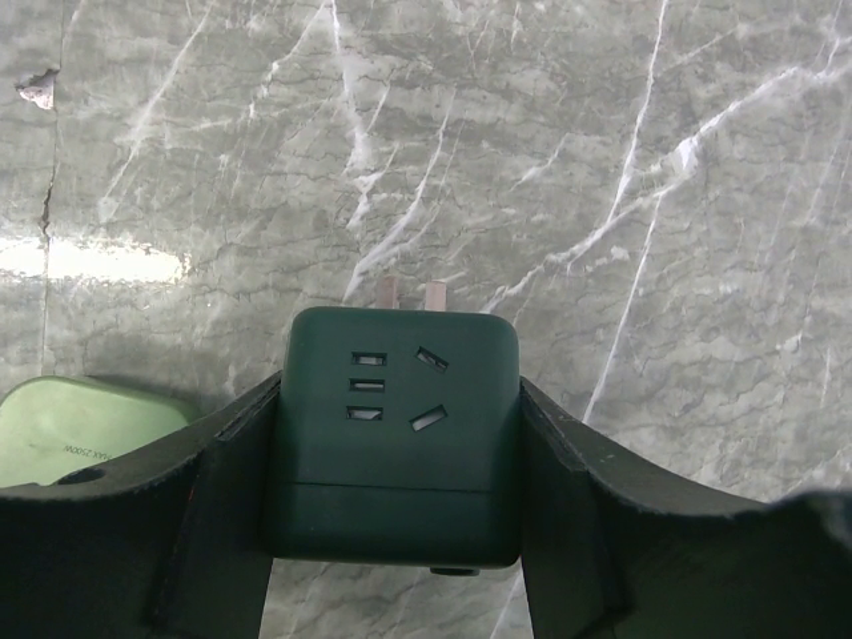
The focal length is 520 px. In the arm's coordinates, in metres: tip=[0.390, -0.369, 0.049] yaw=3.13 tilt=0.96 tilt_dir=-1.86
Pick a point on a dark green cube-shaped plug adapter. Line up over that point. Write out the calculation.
Dark green cube-shaped plug adapter: at (400, 400)
Where the gripper would land: (403, 384)
Gap right in the image ≈ -0.011 m
Gap up in the image ≈ 0.000 m
Image right, in the arm's axes = (cos(yaw), sin(yaw)) = (cos(3.13), sin(3.13)) = (-1.000, 0.012)
Image up, in the arm's axes = (-sin(yaw), cos(yaw)) = (-0.012, -1.000)
Move = gap right × image right + gap up × image up = -0.011 × (-1.000, 0.012) + 0.000 × (-0.012, -1.000) = (0.011, 0.000) m
Target = tip + move = (0.390, -0.369) + (0.011, 0.000) = (0.401, -0.369) m
Length of the move = √(0.011² + 0.000²) = 0.011 m
Lined up before the move (within 0.02 m)? 0.011 < 0.02, so yes
